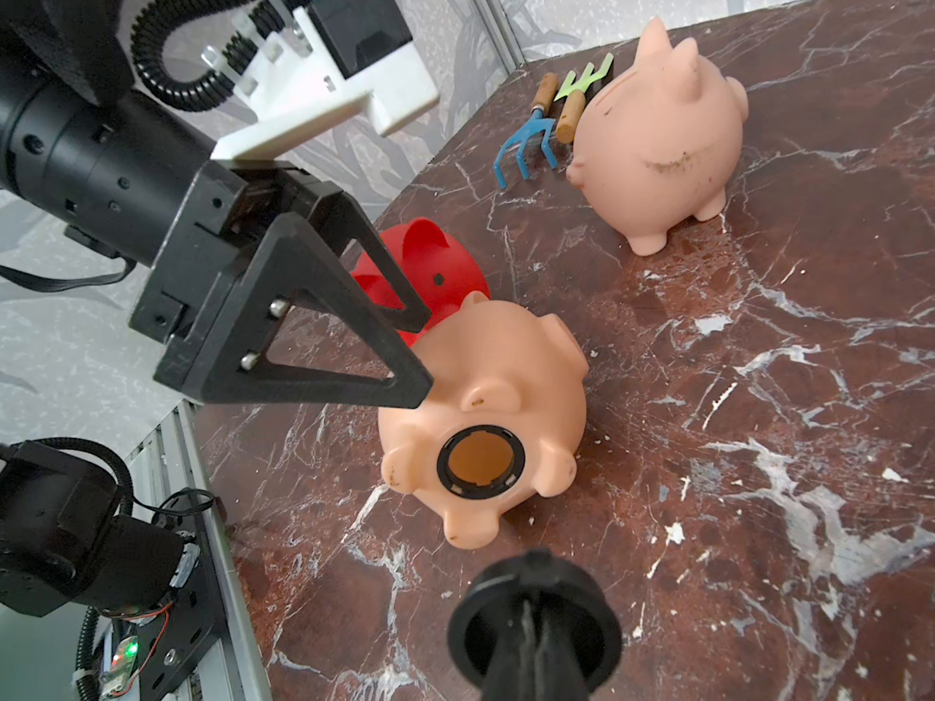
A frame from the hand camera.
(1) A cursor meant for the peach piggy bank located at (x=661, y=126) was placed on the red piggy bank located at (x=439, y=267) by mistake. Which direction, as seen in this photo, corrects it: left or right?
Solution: right
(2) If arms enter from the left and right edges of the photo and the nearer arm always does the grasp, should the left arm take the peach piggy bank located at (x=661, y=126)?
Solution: no
